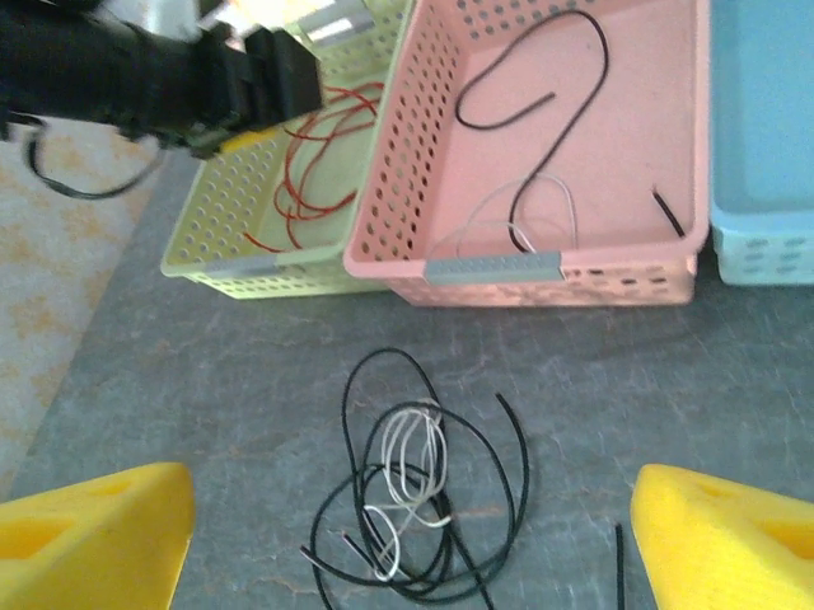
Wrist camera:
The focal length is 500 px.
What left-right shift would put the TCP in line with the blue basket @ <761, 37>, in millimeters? right by 241 mm
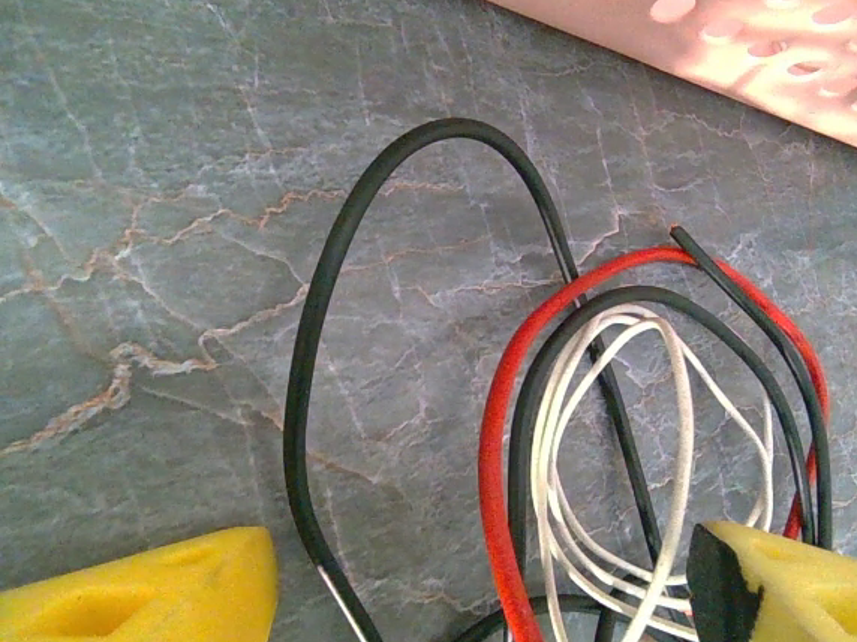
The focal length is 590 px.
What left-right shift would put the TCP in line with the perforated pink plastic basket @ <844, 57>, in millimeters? right by 83 mm
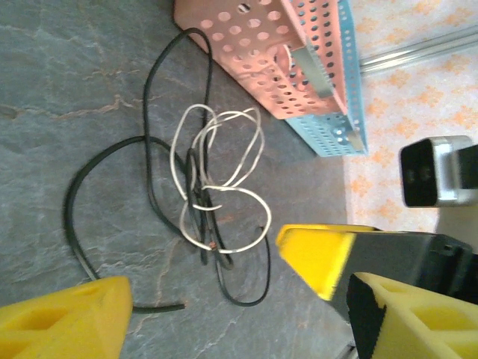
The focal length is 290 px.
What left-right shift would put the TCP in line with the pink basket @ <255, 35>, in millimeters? right by 11 mm
